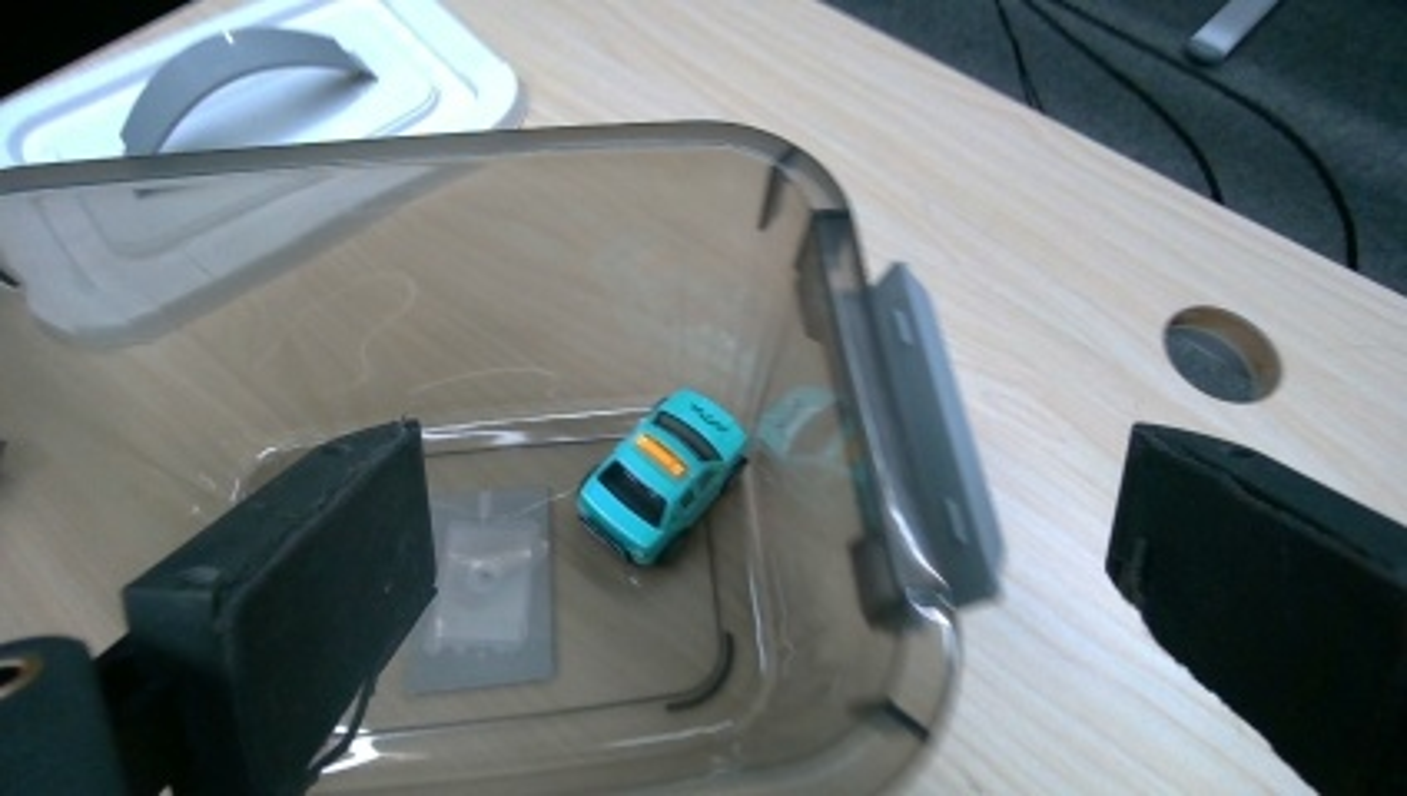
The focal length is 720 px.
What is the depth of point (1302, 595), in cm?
6.3
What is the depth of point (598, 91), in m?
0.386
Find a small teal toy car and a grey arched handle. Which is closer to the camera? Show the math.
Small teal toy car: pixel (648, 492), depth ≈ 24.2 cm
Grey arched handle: pixel (247, 51), depth ≈ 33.0 cm
Depths: 24.2 < 33.0
Closer to the camera: small teal toy car
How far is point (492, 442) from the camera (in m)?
0.286
